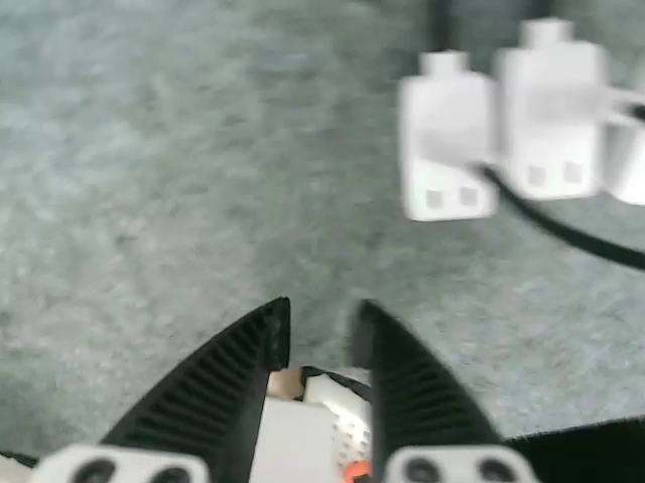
Which one is deeper in the image, the spot at (x=256, y=145) or the spot at (x=45, y=249)? Answer in JSON. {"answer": "spot at (x=45, y=249)"}
Quick one: depth of the spot at (x=94, y=176)? Answer in centimeters. Answer in JSON. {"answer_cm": 18.9}
distance from camera to the spot at (x=197, y=184)? Answer in centimeters. Answer in JSON. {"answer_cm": 18.8}
Give the depth of the spot at (x=471, y=299) relative to the camera. Answer in centimeters. Answer in JSON. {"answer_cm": 21.3}
The spot at (x=96, y=99) is how far from the camera? Answer in centimeters. Answer in JSON. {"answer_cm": 17.2}
Compute the depth of the spot at (x=596, y=284) in camera coordinates. Answer in centimeters. Answer in JSON. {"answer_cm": 20.6}
